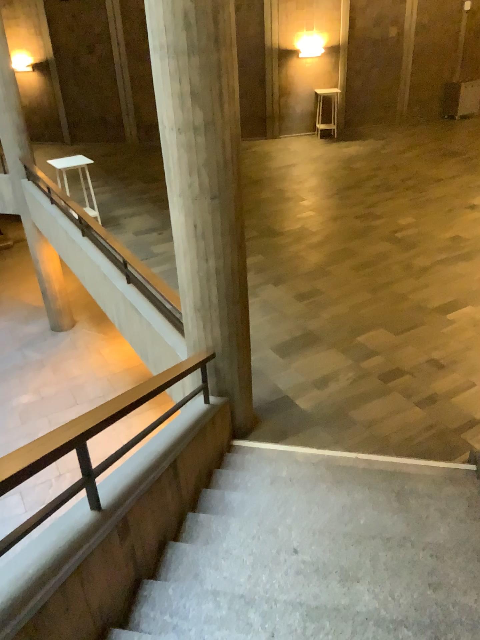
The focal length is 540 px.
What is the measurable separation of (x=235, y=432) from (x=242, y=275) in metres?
1.39

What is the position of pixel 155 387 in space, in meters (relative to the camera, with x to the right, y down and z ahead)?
(-0.43, 0.38, 2.74)

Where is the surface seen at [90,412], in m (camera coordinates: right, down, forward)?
(-0.59, 0.39, 2.11)

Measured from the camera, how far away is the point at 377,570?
264 cm

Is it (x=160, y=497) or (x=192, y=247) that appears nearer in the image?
(x=160, y=497)

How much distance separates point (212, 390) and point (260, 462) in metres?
0.68

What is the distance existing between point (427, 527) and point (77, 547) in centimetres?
203

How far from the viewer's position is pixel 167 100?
10.8 feet

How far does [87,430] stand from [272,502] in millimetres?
1665

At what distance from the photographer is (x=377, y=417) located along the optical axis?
4879 millimetres

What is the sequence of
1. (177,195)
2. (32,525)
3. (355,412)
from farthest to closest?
(355,412) > (177,195) > (32,525)

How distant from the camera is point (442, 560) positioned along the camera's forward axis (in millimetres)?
2758

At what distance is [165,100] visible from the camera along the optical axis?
10.8 feet

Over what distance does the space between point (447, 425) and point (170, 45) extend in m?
3.73

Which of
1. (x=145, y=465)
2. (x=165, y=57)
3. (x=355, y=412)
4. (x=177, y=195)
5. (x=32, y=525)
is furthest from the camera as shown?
(x=355, y=412)

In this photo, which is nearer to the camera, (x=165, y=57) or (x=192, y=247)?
(x=165, y=57)

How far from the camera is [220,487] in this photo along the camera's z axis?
3.54 meters

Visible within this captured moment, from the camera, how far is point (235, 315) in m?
4.13

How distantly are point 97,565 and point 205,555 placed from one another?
82 centimetres

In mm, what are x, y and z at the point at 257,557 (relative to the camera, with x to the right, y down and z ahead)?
(94, 1234, 2701)

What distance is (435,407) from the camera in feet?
16.3

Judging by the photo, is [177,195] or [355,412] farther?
[355,412]

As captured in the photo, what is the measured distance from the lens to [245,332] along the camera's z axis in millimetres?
4281
